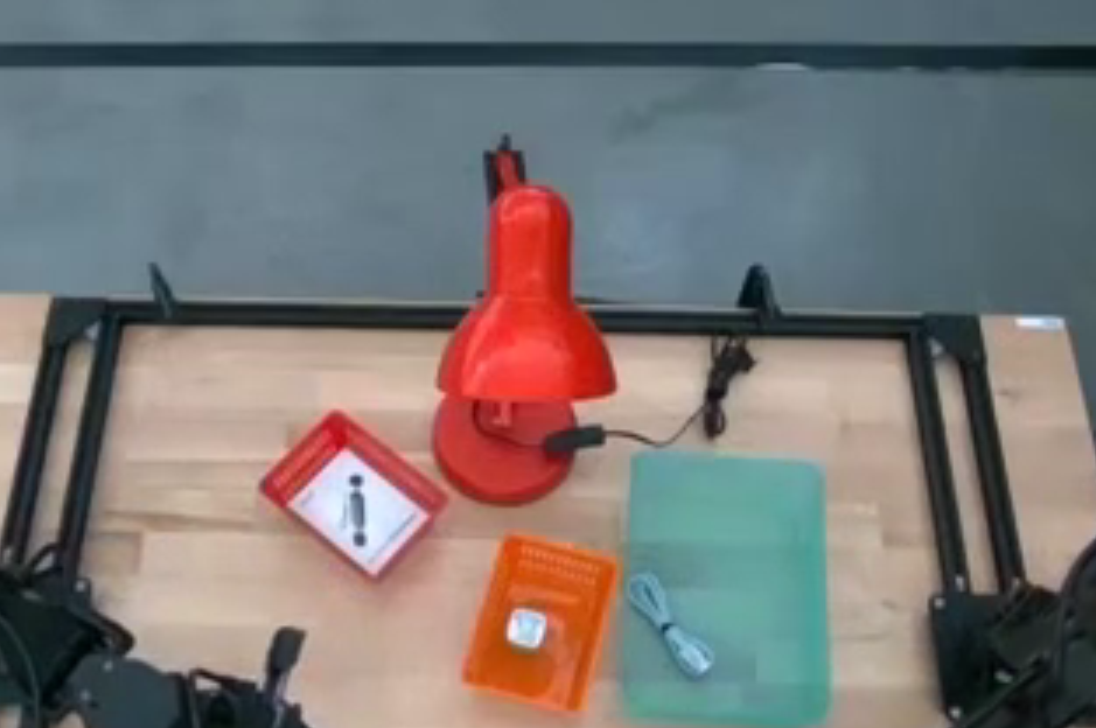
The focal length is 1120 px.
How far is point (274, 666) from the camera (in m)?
0.843
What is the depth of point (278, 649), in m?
0.848
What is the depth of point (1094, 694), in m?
0.671
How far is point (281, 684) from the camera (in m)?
0.865
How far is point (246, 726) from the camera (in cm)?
77.5
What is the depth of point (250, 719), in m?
0.777
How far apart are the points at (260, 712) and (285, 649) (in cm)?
7.3
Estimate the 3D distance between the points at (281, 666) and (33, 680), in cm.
17.5
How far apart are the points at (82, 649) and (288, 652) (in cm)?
14.9
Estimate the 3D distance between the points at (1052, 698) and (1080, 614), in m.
0.056
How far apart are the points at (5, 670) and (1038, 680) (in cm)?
68.8
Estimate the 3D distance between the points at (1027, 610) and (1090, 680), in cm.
24.2
